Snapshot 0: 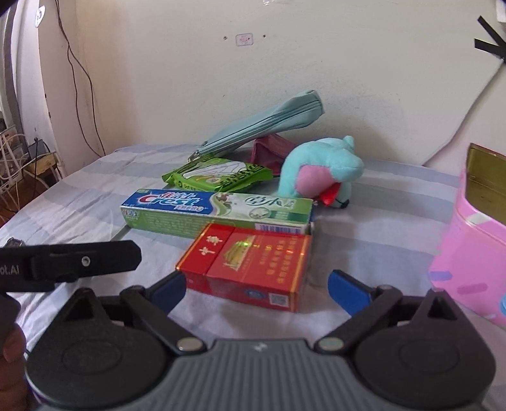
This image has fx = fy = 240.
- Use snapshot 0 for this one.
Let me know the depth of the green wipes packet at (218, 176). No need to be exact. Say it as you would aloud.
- twenty-seven centimetres
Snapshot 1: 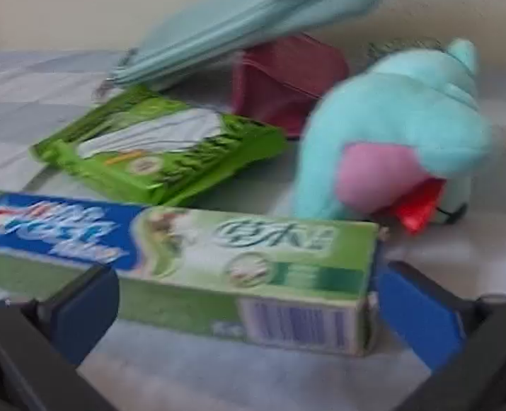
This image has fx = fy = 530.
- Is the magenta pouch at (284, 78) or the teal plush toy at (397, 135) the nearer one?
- the teal plush toy
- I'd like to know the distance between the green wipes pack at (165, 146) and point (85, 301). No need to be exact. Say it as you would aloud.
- sixteen centimetres
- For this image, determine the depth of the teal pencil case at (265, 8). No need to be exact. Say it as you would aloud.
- twenty-six centimetres
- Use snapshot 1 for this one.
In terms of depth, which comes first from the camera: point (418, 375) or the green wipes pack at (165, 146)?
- point (418, 375)
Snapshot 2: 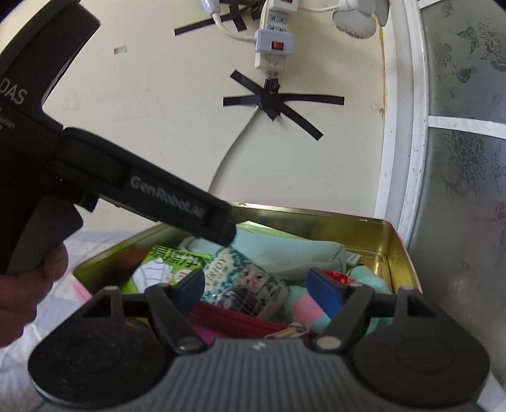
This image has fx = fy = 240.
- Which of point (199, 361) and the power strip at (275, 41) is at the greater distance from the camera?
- the power strip at (275, 41)
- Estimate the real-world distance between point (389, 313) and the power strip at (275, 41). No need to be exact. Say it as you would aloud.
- forty-one centimetres
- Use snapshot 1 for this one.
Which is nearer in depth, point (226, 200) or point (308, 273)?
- point (308, 273)
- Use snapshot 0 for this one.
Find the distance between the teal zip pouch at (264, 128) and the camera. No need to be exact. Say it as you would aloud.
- twenty-nine centimetres
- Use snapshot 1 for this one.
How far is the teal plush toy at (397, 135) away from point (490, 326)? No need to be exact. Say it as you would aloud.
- ten centimetres
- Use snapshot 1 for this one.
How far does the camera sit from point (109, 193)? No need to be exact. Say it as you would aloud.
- twenty-six centimetres
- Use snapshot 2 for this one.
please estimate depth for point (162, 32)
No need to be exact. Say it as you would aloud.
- thirty-three centimetres
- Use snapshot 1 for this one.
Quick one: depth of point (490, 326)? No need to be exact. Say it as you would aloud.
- eight centimetres
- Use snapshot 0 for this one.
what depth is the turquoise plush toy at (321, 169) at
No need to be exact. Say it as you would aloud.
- nineteen centimetres
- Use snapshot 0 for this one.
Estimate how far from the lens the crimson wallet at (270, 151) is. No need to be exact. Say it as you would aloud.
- thirty centimetres
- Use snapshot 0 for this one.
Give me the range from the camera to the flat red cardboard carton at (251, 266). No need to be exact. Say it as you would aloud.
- fifteen centimetres
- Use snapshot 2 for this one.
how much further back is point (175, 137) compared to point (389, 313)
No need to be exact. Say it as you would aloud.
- thirty-three centimetres
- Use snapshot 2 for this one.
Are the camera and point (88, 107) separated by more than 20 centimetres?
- yes
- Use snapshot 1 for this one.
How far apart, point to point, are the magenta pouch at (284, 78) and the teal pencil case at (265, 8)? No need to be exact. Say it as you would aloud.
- four centimetres
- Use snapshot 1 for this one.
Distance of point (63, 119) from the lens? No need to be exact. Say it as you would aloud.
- thirty-six centimetres
